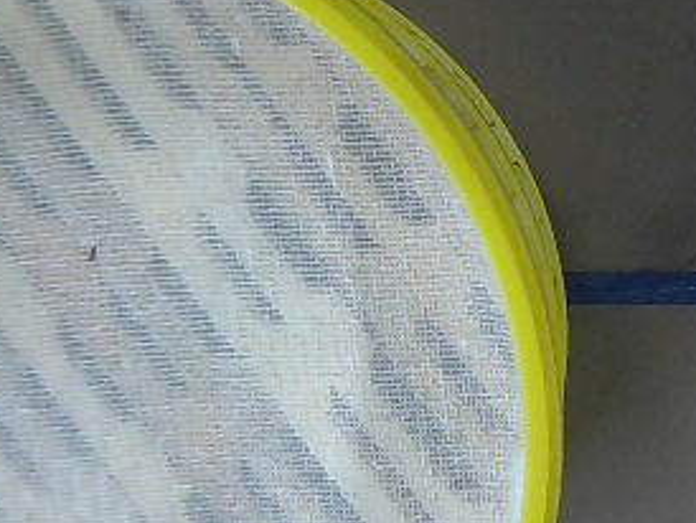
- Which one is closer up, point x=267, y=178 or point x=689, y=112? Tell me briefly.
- Point x=267, y=178 is closest.
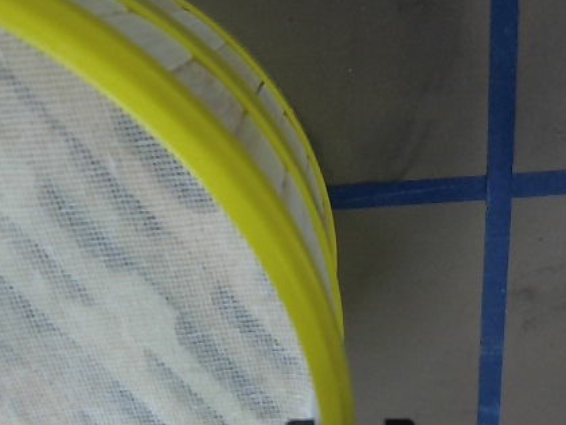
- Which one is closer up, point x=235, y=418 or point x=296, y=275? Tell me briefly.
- Point x=296, y=275 is closest.
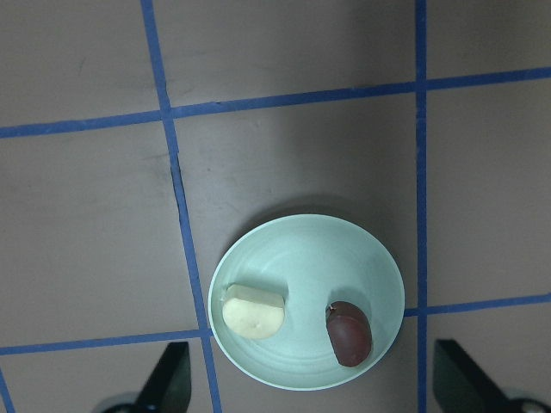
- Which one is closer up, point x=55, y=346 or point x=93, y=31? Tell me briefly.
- Point x=93, y=31 is closest.
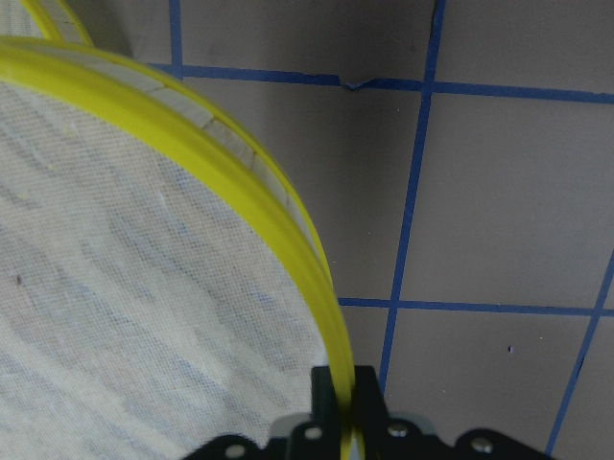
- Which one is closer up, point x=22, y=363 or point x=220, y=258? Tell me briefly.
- Point x=220, y=258 is closest.
